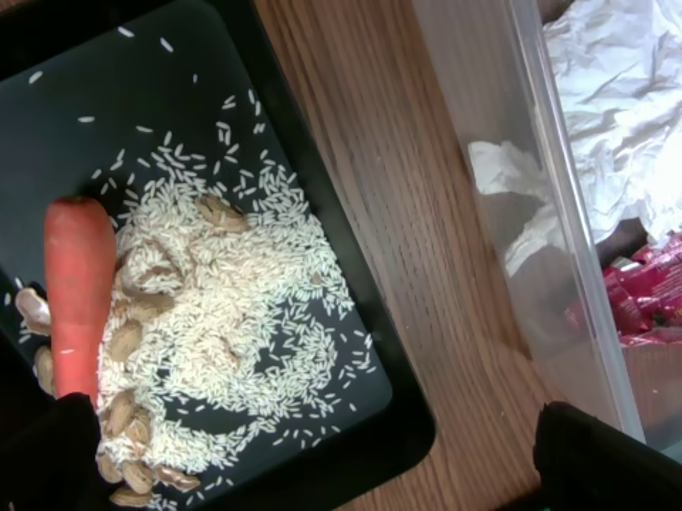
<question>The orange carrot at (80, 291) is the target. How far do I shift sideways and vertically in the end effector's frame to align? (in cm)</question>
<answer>left 10.6 / down 3.2</answer>
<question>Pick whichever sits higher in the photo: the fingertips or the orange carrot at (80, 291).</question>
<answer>the orange carrot at (80, 291)</answer>
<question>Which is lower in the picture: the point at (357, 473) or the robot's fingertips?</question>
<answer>the point at (357, 473)</answer>
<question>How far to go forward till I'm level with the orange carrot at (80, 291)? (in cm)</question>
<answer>10.6</answer>
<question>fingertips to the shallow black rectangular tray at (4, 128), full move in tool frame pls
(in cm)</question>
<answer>left 14.0 / up 3.4 / forward 13.8</answer>
